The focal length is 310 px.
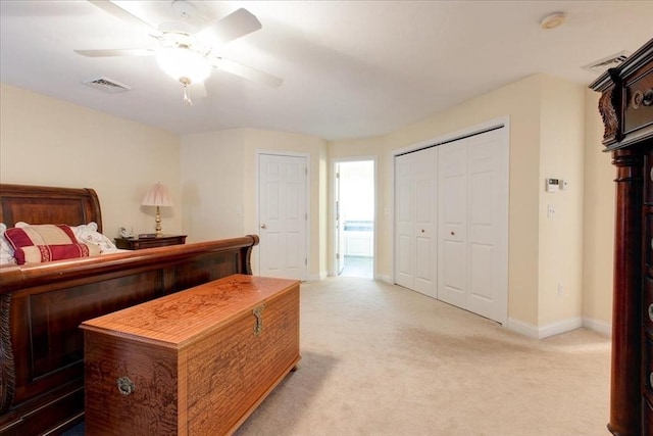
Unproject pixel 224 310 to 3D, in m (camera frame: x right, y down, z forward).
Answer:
(-0.51, 0.46, 1.54)

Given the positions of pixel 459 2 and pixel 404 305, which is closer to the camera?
pixel 459 2

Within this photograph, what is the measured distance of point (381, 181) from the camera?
4.98 m

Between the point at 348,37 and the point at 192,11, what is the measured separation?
99 cm

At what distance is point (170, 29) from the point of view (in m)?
1.66

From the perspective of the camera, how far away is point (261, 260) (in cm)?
464

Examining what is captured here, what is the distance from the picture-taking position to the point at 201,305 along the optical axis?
63.3 inches

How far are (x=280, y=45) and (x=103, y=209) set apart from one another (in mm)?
3077

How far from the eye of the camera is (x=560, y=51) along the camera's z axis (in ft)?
7.63

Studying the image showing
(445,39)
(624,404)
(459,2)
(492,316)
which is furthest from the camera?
(492,316)

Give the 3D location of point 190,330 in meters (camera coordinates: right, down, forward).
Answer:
(-0.57, 0.47, 1.29)

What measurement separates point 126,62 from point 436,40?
7.91 feet

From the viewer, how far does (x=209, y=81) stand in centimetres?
287

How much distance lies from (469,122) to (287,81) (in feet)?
6.56

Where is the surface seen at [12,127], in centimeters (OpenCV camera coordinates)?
(-300, -87, 296)

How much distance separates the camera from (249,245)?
2.63m

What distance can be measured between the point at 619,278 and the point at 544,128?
7.31 feet

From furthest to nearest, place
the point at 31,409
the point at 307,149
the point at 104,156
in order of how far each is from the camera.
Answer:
the point at 307,149, the point at 104,156, the point at 31,409

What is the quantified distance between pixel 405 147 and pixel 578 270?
2.45 metres

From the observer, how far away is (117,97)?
3.27 meters

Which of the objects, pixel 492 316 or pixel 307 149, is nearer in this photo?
pixel 492 316

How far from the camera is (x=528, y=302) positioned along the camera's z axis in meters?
2.82

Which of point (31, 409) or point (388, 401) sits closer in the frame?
point (31, 409)
